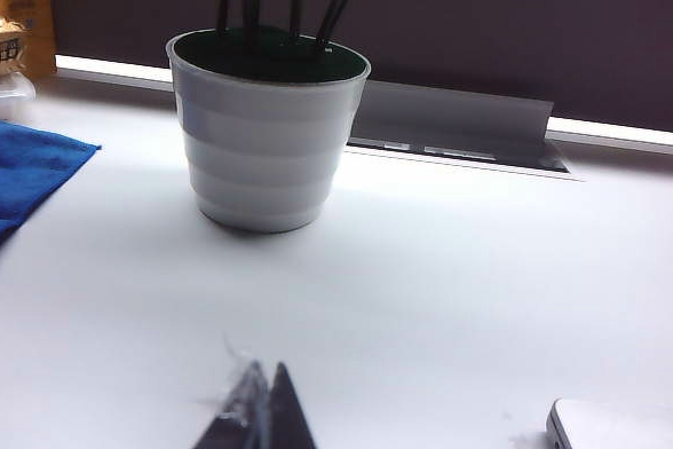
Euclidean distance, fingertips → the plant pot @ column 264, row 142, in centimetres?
28.0 centimetres
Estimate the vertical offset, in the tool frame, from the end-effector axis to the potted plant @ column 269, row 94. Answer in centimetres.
Down 4.1 centimetres
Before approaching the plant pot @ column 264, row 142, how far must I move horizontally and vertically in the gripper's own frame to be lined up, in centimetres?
Left 3.0 centimetres, down 7.8 centimetres
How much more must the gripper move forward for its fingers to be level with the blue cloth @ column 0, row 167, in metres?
0.333 metres
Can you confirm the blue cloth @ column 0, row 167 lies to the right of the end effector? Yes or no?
No
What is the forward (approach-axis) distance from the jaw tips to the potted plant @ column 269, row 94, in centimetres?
26.3 centimetres
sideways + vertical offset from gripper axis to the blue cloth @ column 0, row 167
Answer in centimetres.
Left 26.8 centimetres, down 13.5 centimetres
